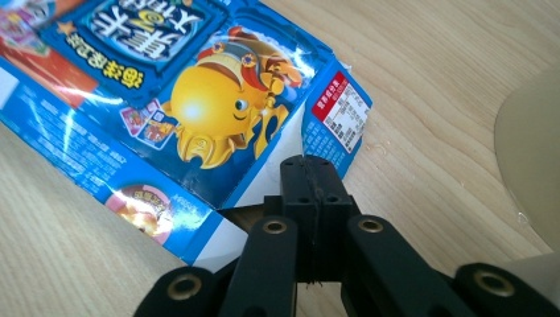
Q1. Check whether the distance from the camera to pixel x=176, y=192 is below 0.2 metres. Write 1 for yes and 0 for no.
A1. 1

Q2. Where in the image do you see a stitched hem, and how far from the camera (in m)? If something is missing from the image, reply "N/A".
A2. N/A

Q3. Along the viewing direction, how far away is pixel x=385, y=155?
A3. 0.151 metres

Q4. Can you see the yellow cartoon octopus? Write 1 for yes and 0 for no.
A4. 1

